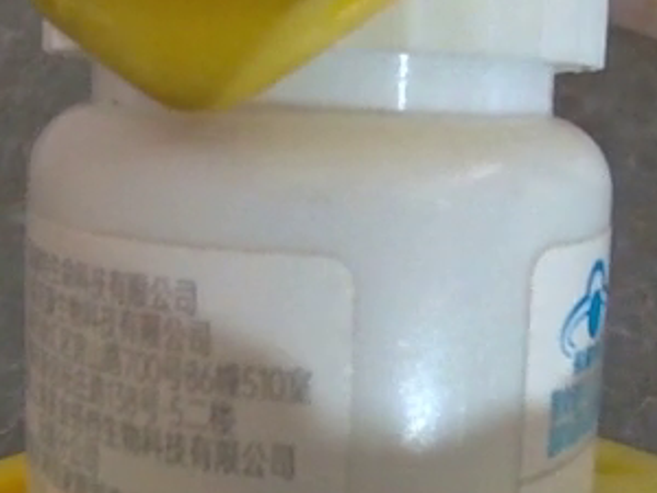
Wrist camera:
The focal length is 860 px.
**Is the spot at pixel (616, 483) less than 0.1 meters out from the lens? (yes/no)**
yes

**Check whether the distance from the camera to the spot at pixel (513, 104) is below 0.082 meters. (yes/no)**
yes

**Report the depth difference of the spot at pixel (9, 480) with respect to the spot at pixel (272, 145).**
Roughly 0.028 meters.

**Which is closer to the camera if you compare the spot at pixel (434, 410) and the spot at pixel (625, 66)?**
The spot at pixel (434, 410) sits closer.

